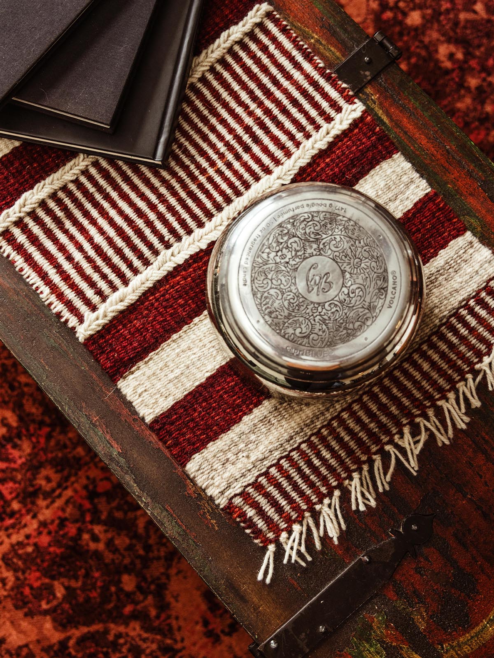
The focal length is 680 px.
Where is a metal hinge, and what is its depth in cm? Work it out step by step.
Position in the image: (367, 61)
Edges: (342, 82), (392, 42)
Span in the image = √((392 - 342)² + (82 - 42)²) = 64 px
Physical span ≈ 3.5 cm
Distance from the camera = focal length × physical span / span in the image = 680 × 3.5 / 64 = 37.2 cm
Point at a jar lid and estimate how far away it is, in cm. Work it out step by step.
Position in the image: (315, 288)
Edges: (209, 272), (420, 303)
Span in the image = √((420 - 209)² + (303 - 272)²) = 213 px
Physical span ≈ 10.0 cm
Distance from the camera = focal length × physical span / span in the image = 680 × 10.0 / 213 = 31.9 cm
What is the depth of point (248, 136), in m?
0.374
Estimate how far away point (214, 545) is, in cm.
36.2
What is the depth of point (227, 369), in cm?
36.8
